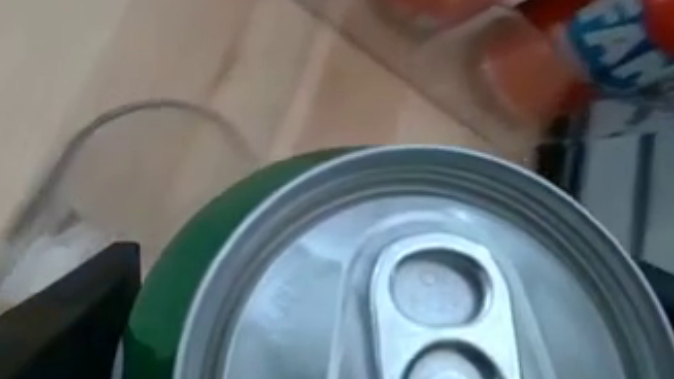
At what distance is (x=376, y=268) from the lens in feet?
0.243

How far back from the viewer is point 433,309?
75 millimetres

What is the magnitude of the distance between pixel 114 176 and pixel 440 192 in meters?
0.212

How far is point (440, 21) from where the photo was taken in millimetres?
367

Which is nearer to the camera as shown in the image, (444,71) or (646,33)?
(646,33)

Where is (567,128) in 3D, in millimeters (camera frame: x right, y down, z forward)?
(139, -37, 414)

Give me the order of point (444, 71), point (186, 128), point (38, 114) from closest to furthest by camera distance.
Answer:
1. point (38, 114)
2. point (186, 128)
3. point (444, 71)

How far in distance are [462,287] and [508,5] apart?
0.298 metres

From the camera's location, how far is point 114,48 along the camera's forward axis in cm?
27.8

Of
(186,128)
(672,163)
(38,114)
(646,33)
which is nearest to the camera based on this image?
(38,114)

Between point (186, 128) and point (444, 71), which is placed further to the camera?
point (444, 71)

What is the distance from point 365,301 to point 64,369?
0.104 ft

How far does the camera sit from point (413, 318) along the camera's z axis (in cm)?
7.4

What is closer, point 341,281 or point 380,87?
point 341,281

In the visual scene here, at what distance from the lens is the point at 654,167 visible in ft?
6.469

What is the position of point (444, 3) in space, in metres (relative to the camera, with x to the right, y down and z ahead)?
(0.056, -0.099, 0.356)

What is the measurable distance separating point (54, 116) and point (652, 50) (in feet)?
0.921

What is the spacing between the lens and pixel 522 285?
0.080 metres

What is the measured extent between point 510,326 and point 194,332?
0.110ft

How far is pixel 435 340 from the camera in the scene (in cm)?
7.1

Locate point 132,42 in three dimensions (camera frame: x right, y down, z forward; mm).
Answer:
(-89, -64, 284)

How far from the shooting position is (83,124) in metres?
0.264

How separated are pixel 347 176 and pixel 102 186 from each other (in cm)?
20.7
